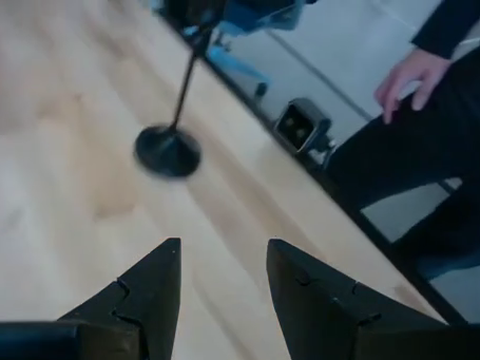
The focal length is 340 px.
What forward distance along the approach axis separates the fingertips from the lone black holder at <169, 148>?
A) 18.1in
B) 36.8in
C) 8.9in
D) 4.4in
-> C)
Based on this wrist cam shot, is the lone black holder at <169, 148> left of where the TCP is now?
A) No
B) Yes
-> B)
